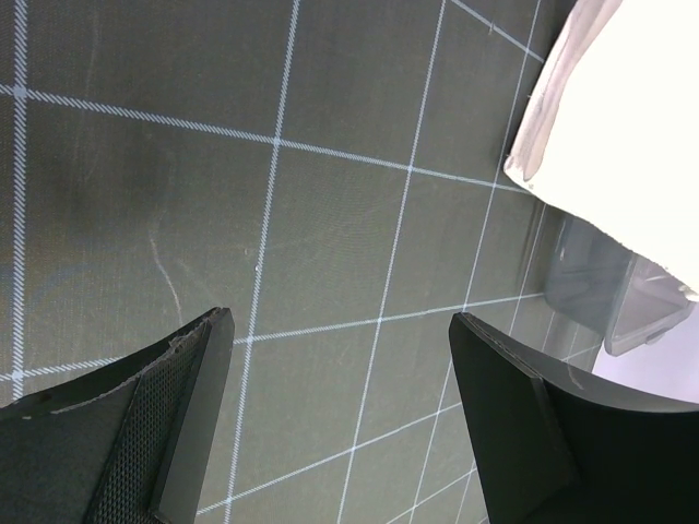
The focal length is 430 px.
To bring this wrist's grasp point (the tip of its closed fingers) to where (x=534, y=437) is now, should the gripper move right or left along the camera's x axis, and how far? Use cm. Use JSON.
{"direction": "right", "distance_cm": 3.9}

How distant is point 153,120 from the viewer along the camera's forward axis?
0.176 metres

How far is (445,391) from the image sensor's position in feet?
1.318

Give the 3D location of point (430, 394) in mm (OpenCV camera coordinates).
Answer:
(73, 118, 387)

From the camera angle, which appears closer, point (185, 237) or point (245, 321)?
point (185, 237)

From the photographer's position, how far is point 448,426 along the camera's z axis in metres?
0.427

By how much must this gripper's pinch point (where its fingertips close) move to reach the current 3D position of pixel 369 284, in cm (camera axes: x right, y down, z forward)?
(1.6, -0.5, 14.2)

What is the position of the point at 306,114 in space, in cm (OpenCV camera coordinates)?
(-2.3, -7.8, 22.3)

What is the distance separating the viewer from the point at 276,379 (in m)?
0.260

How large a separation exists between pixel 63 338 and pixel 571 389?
0.617 feet

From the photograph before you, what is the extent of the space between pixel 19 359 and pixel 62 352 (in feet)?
0.048

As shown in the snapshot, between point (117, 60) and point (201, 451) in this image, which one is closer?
point (201, 451)

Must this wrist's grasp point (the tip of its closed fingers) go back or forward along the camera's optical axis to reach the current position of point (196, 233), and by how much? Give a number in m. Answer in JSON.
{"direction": "forward", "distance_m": 0.052}

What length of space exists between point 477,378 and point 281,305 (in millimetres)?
150

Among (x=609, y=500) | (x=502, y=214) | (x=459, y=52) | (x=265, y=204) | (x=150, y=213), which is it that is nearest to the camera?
(x=609, y=500)

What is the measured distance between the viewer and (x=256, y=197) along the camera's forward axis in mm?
217

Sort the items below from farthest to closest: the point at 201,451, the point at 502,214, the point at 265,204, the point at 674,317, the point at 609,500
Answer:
the point at 674,317 → the point at 502,214 → the point at 265,204 → the point at 201,451 → the point at 609,500

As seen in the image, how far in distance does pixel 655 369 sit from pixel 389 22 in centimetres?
75.6

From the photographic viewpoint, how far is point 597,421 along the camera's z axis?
0.062m

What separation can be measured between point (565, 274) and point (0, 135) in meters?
0.452

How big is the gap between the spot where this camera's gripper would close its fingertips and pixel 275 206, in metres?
0.098

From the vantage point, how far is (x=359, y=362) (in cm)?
30.8

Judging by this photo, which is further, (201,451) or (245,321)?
(245,321)

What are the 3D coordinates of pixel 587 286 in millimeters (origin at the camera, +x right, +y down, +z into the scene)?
(232, 22, 417)

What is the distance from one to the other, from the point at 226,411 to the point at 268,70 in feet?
0.598

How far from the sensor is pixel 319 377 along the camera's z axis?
11.21 inches

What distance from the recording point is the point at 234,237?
21.5 cm
